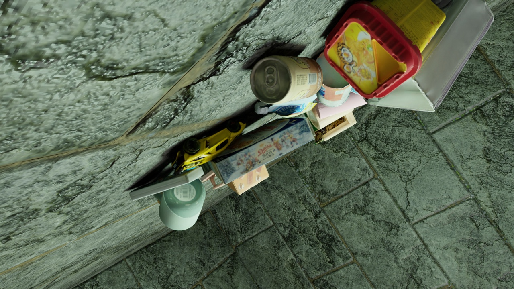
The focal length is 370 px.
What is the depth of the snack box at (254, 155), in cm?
71.2
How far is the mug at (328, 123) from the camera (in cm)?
98.7
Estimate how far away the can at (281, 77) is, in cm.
48.0
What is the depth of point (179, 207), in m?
0.702
